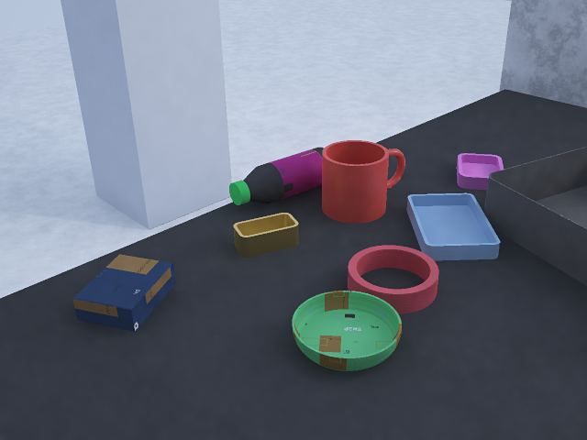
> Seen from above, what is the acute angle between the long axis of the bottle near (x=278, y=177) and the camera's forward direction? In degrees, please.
54
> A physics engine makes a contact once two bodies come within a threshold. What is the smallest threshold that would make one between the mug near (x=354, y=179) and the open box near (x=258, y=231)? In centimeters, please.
6.2
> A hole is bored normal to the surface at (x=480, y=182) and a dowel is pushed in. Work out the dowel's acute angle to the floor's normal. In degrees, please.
89
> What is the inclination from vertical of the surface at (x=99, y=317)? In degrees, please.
0
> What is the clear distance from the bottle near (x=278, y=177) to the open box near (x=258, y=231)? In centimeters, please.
5.9
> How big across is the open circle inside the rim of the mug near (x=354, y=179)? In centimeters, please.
7.3
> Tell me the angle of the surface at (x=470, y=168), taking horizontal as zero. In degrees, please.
0
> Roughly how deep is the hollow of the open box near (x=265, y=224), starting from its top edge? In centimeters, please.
2.3
